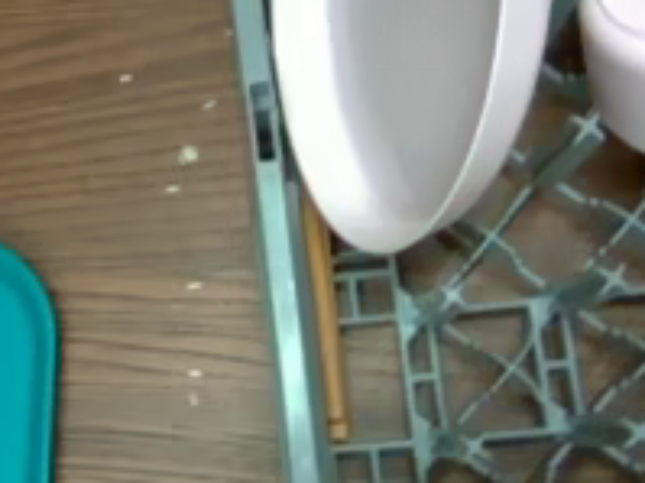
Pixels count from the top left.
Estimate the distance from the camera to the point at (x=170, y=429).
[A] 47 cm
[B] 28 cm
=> A
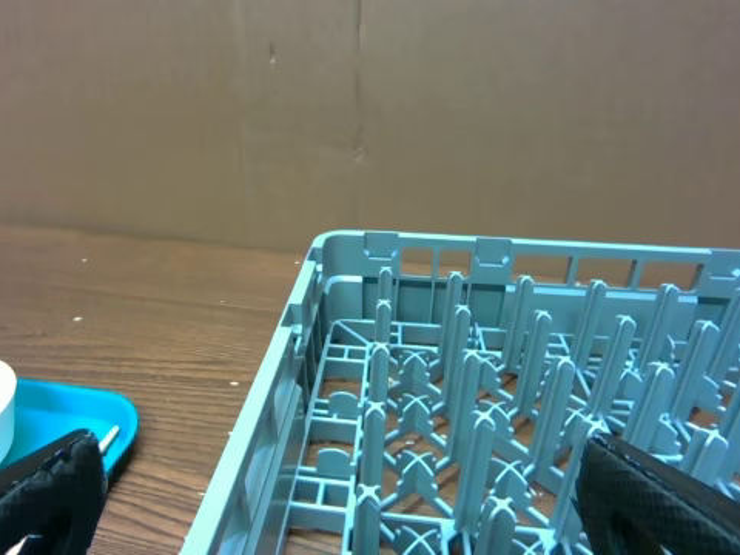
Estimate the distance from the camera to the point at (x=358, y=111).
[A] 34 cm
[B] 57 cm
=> B
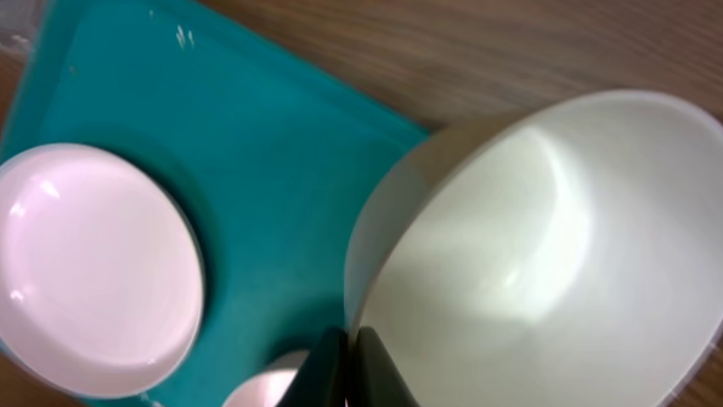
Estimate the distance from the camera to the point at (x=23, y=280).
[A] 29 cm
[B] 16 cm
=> A
